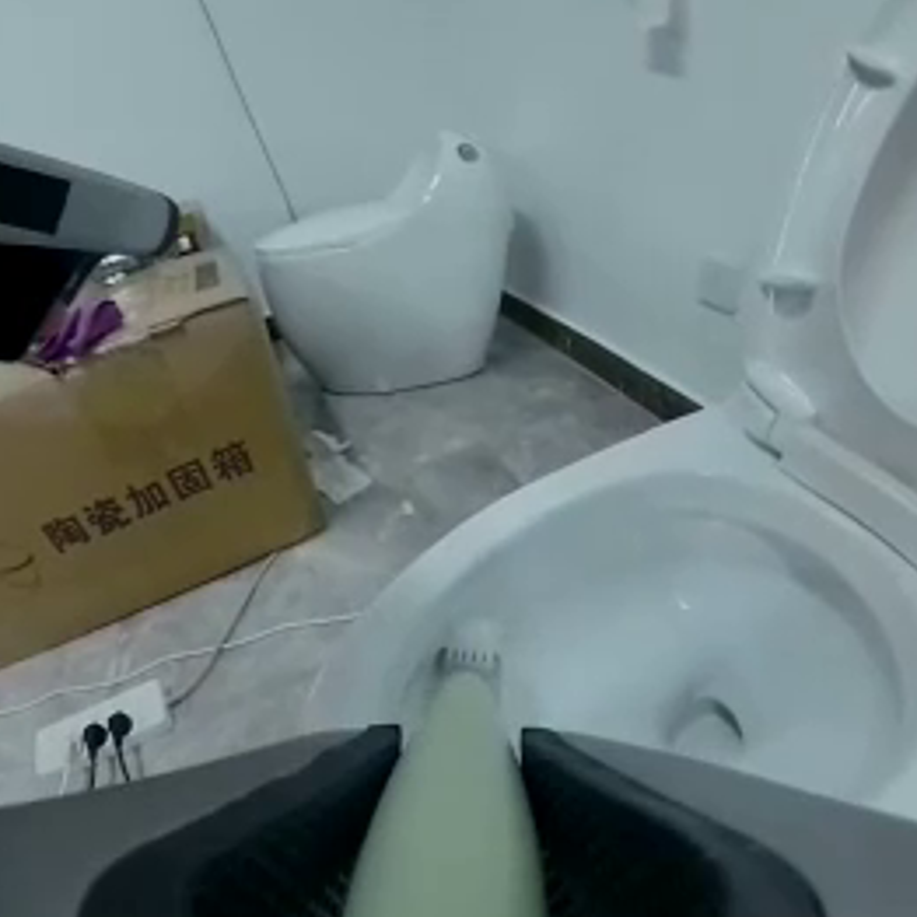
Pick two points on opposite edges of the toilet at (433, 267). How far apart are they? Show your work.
Actual size ≈ 63.1 cm
Opposite edges: (295, 348), (510, 223)
Size in pixels = √((510 - 295)² + (348 - 223)²) = 249 px
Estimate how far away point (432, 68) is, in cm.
155.9
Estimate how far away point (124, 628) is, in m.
0.826
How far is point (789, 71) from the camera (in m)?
0.601
